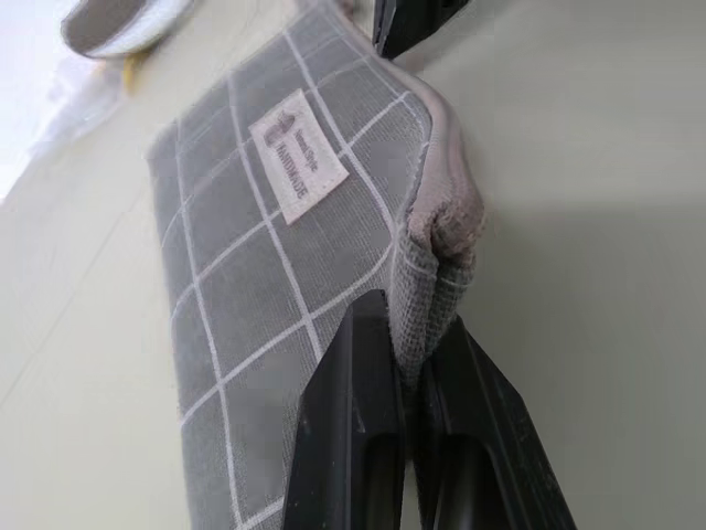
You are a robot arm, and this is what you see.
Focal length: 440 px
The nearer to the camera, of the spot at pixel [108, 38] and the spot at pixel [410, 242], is the spot at pixel [410, 242].
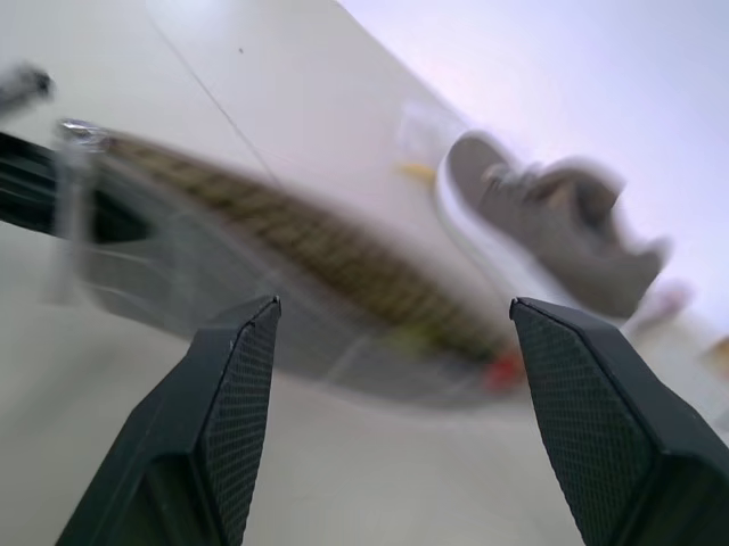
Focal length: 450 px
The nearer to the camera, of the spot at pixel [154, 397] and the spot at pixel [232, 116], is the spot at pixel [154, 397].
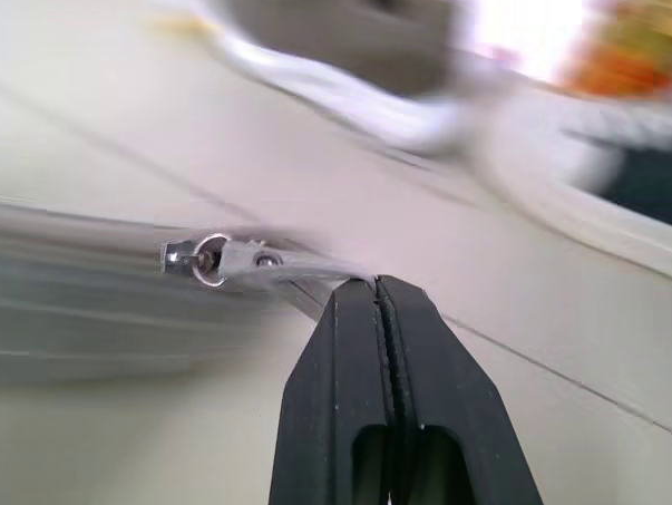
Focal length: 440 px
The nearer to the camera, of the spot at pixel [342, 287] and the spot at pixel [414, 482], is the spot at pixel [414, 482].
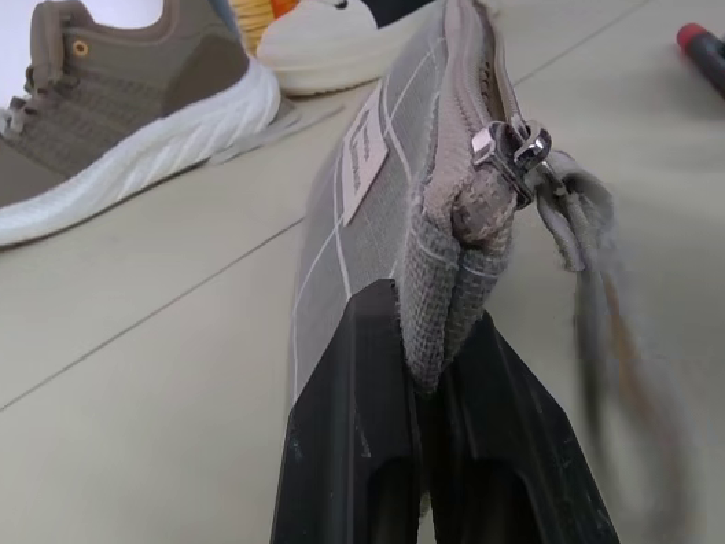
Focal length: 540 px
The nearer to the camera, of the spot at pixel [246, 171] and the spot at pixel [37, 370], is the spot at pixel [37, 370].
